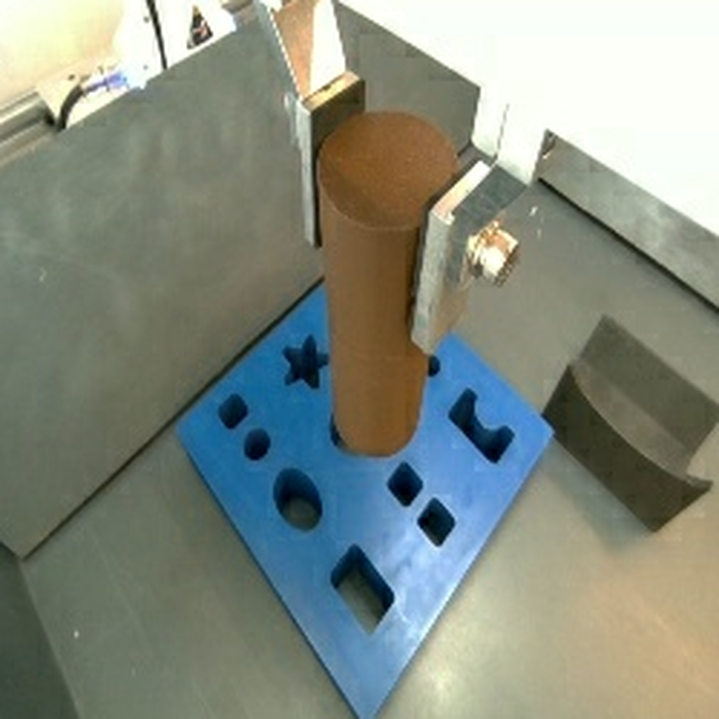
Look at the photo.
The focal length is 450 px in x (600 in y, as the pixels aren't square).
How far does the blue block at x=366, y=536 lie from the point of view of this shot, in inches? 13.7 inches.
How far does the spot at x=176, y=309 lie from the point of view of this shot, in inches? 17.1 inches.
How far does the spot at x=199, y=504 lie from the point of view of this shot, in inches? 16.1 inches.
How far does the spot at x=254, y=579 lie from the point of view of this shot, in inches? 15.0 inches.
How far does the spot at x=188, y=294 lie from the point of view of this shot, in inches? 17.3 inches.
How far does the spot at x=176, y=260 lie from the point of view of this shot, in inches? 16.9 inches.
